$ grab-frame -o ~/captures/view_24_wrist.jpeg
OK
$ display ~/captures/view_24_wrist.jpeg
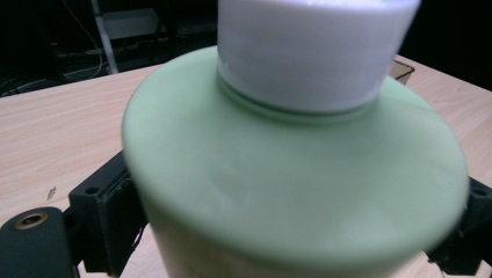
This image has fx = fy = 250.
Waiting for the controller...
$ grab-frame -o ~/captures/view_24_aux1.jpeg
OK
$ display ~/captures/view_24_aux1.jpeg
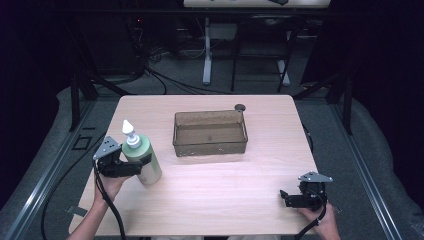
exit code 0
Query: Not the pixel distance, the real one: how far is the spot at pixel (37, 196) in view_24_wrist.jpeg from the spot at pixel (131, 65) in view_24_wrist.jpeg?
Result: 1682 millimetres
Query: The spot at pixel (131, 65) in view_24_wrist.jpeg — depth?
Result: Estimated at 1716 millimetres.
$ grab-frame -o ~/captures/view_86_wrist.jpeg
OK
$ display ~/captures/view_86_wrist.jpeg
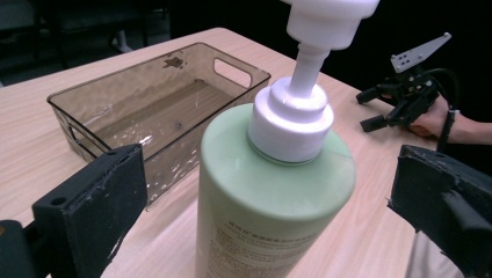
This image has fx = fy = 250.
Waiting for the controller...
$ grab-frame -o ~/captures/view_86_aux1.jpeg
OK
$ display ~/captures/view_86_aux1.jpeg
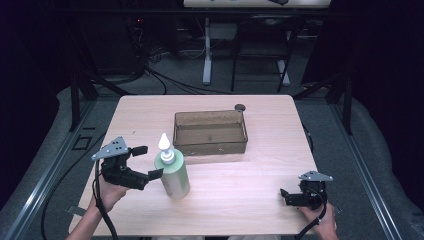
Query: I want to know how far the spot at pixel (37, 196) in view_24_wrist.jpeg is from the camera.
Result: It's roughly 241 millimetres from the lens.
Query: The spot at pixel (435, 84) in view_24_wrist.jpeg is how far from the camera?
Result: Depth: 488 millimetres.
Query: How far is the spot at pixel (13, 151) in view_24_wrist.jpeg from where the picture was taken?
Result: Roughly 282 millimetres from the viewpoint.
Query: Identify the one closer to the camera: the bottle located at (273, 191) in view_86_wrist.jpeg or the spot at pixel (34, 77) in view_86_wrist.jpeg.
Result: Closer: the bottle located at (273, 191) in view_86_wrist.jpeg
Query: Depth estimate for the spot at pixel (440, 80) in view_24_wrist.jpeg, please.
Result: It's roughly 505 millimetres from the lens.
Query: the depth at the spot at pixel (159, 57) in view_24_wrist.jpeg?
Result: The depth is 1809 millimetres.
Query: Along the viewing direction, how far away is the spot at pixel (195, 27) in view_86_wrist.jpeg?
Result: The camera is 999 millimetres from the spot at pixel (195, 27) in view_86_wrist.jpeg.
